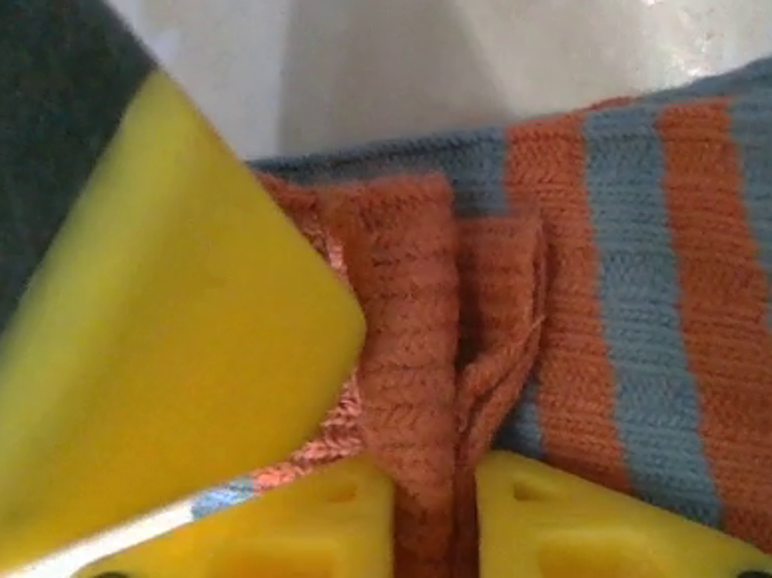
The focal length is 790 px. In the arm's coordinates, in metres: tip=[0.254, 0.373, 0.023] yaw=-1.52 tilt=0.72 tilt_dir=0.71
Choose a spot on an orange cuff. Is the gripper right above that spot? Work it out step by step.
Orange cuff: pixel (429, 288)
Going straight down, the gripper lands at: (434, 492)
Error right in the image ≈ 0.002 m
Error up in the image ≈ 0.025 m
Image right, in the arm's axes = (cos(yaw), sin(yaw)) = (cos(-1.52), sin(-1.52)) = (0.051, -0.999)
Image up, in the arm's axes = (-sin(yaw), cos(yaw)) = (0.999, 0.051)
Move = error right × image right + error up × image up = 0.002 × (0.051, -0.999) + 0.025 × (0.999, 0.051) = (0.025, -0.001) m
Goal = tip + move = (0.254, 0.373) + (0.025, -0.001) = (0.279, 0.372) m
Length of the move = √(0.025² + (-0.001)²) = 0.025 m
Lined up (within 0.02 m)? 0.025 ≥ 0.02, so no
